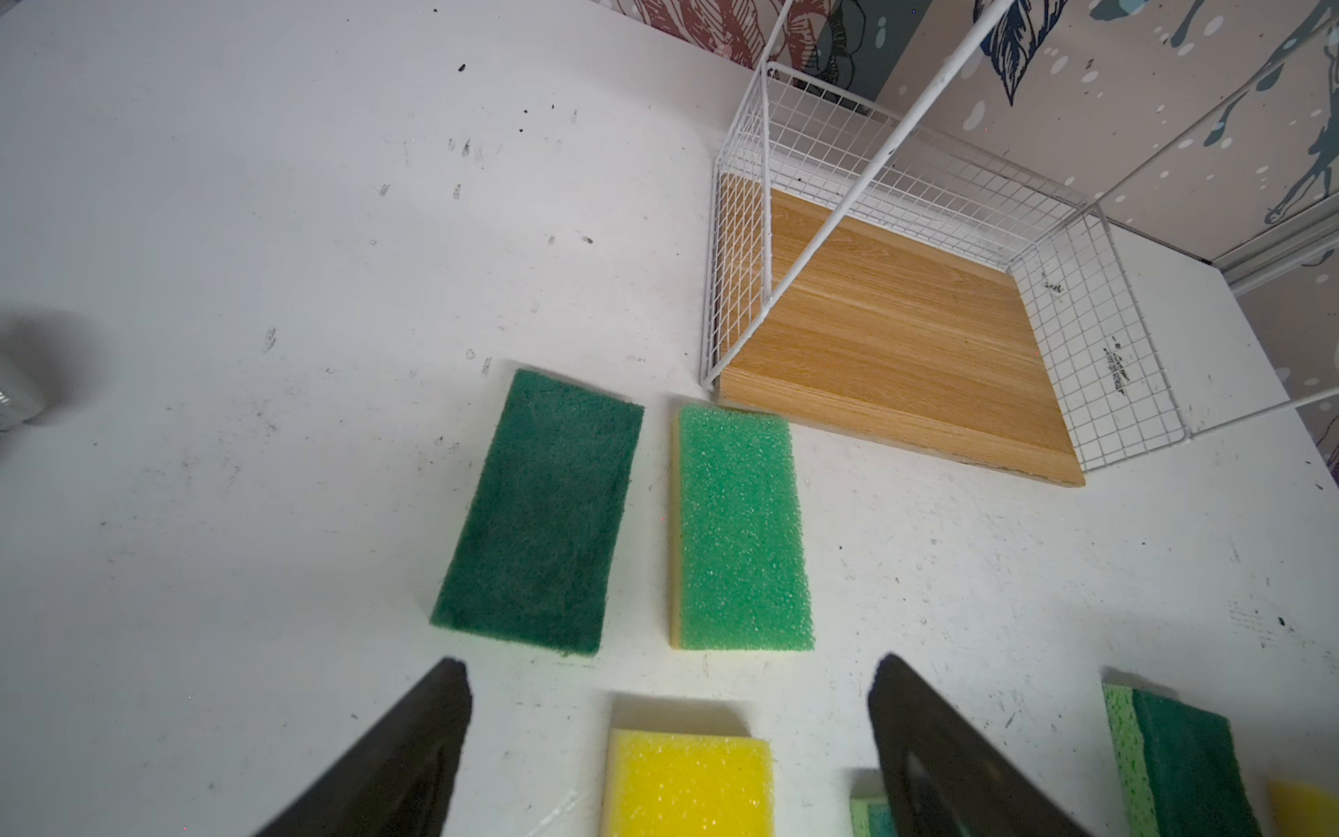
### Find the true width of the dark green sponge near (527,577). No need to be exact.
0.07 m

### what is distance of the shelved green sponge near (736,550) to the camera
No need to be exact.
0.24 m

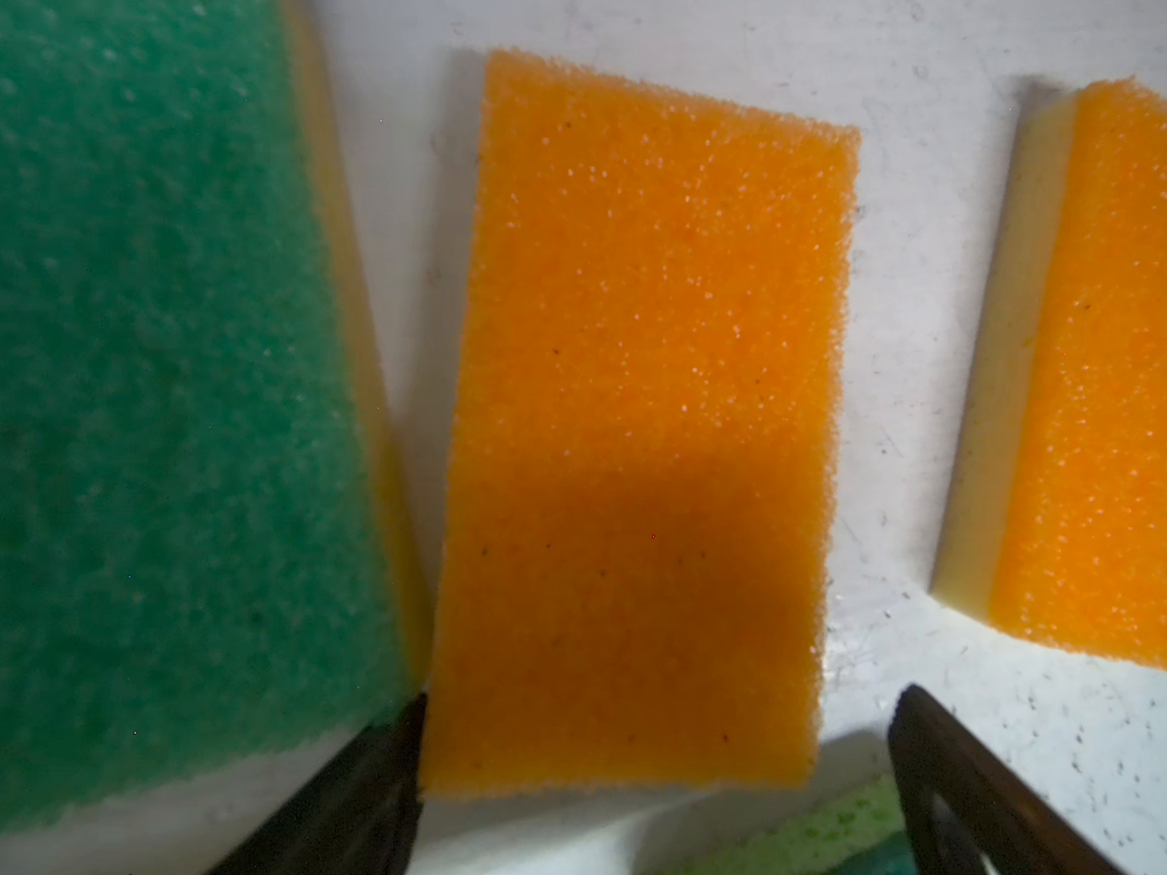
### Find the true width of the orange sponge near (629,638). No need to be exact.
0.07 m

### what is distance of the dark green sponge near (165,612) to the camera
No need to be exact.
0.08 m

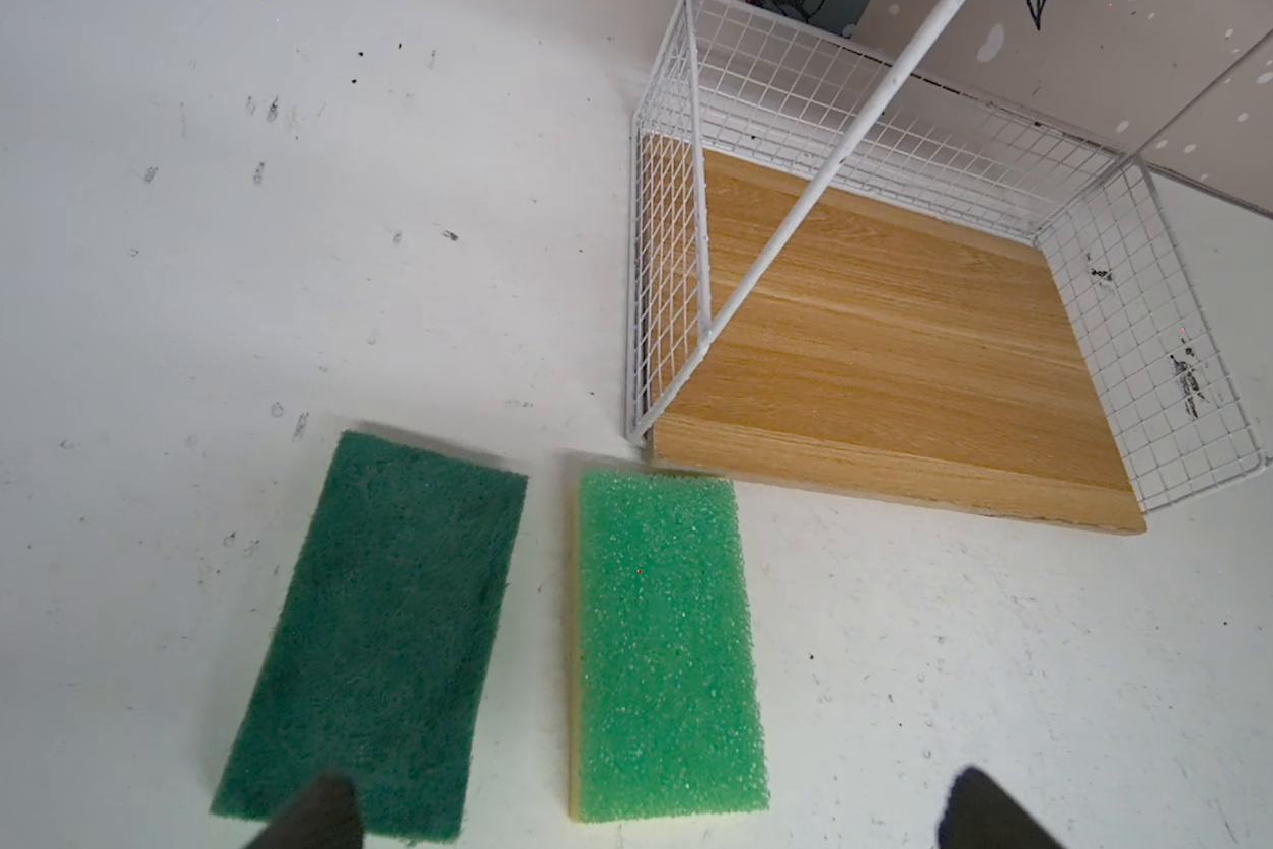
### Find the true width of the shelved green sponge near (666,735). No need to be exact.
0.07 m

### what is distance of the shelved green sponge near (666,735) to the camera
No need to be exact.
0.24 m

